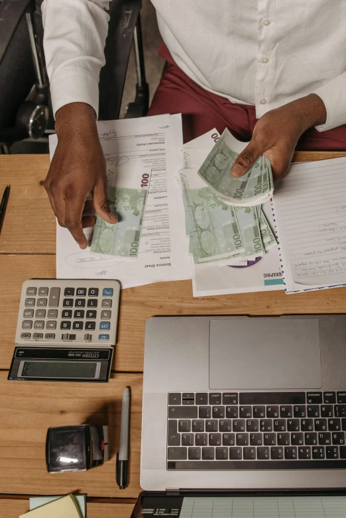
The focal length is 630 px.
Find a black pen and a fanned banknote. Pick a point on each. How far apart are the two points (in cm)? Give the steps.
Black pen: pixel (123, 441), depth: about 85.4 cm
Fanned banknote: pixel (233, 185), depth: about 93.1 cm
Offset in the image plane: about 38.9 cm
Depth offset = 93.1 - 85.4 = 7.7 cm
Straight-line distance = sqrt(offset in the image plane^2 + depth offset^2) = sqrt(38.9^2 + 7.7^2) = 39.7 cm
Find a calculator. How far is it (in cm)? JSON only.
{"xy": [66, 330], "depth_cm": 90.9}
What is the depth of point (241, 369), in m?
0.878
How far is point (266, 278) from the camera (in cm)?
91.6
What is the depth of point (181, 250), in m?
0.937
